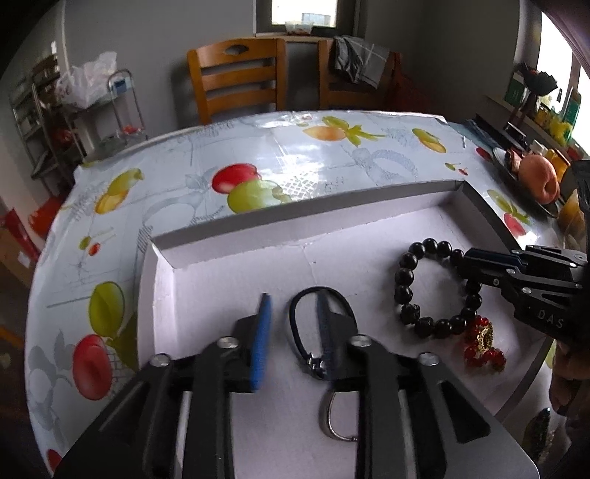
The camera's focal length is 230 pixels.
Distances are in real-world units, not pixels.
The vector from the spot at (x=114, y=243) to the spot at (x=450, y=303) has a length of 30 centimeters.
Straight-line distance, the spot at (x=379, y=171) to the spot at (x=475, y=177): 19 centimeters.
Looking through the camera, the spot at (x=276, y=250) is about 17 centimeters away.
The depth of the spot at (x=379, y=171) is 24 centimeters.
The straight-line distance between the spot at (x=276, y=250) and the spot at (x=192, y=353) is 9 centimeters.
